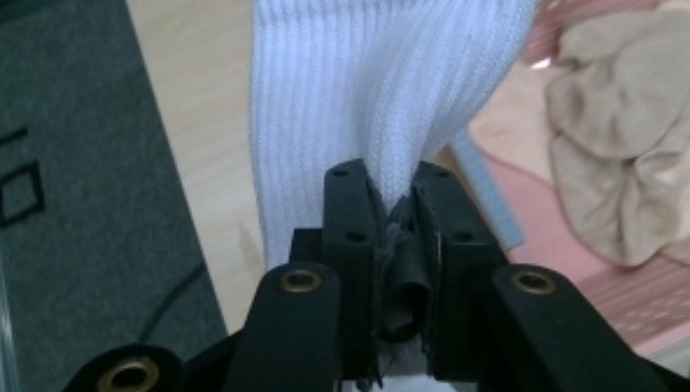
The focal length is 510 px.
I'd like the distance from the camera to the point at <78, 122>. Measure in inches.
About 45.9 in.

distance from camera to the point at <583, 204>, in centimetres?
About 31.9 cm.

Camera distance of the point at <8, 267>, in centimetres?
About 109.9 cm.

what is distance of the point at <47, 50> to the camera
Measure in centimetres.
About 122.7 cm.

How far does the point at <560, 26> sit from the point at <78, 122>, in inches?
About 44.3 in.

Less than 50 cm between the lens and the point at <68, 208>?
No.

